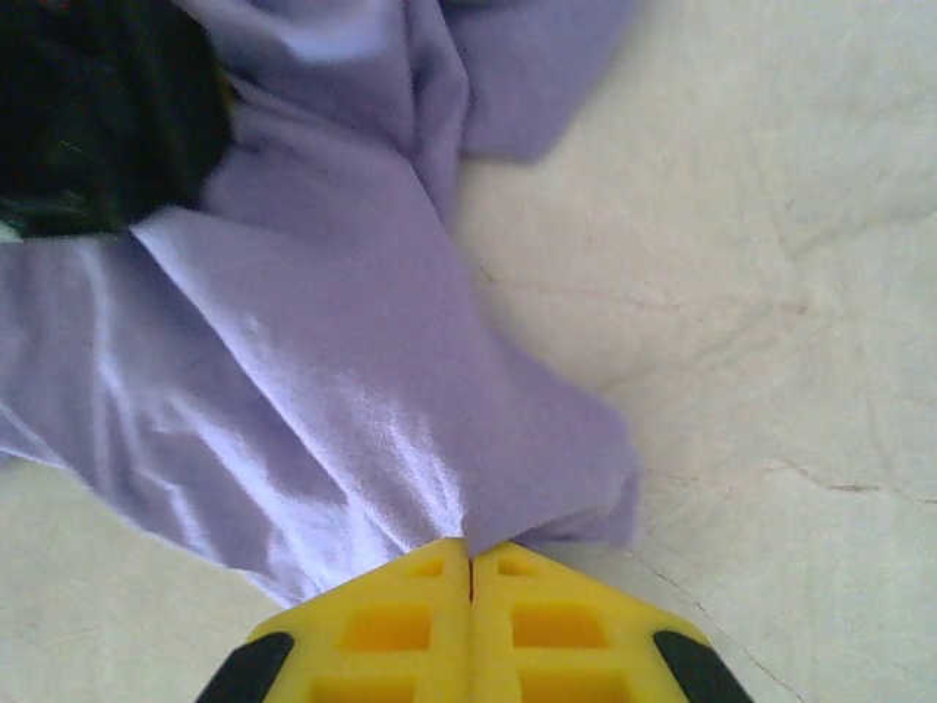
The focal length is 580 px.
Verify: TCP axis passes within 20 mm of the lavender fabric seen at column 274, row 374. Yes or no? No
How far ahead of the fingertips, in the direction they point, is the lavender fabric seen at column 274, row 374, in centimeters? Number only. 6.2
